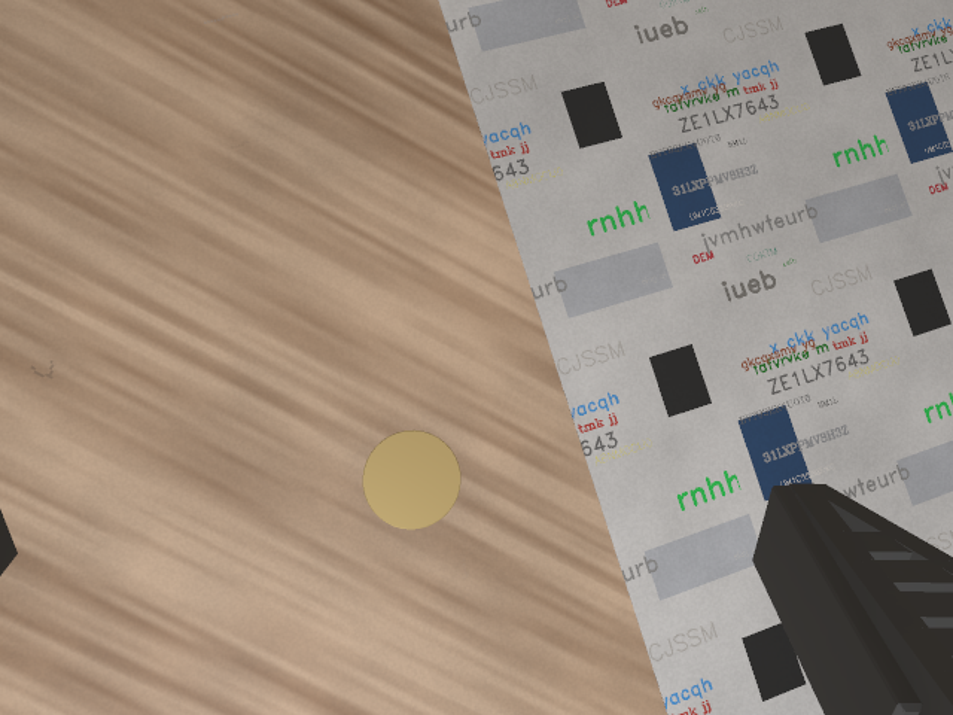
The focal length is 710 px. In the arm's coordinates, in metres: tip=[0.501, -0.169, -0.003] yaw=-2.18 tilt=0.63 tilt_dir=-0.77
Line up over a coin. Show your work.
Coin: pixel (411, 480)
Going straight down, the gripper lands at: (383, 478)
Offset right in the picture ≈ 0.006 m
Offset up in the picture ≈ 0.000 m
Picture right, in the arm's axes = (cos(yaw), sin(yaw)) = (cos(-2.18), sin(-2.18)) = (-0.572, -0.820)
Picture up, in the arm's axes = (-sin(yaw), cos(yaw)) = (0.820, -0.572)
Move = offset right × picture right + offset up × picture up = 0.006 × (-0.572, -0.820) + 0.000 × (0.820, -0.572) = (-0.003, -0.005) m
Target = tip + move = (0.501, -0.169) + (-0.003, -0.005) = (0.498, -0.174) m
Length of the move = √((-0.003)² + (-0.005)²) = 0.006 m
Lined up to begin with (within 0.02 m)? 0.006 < 0.02, so yes
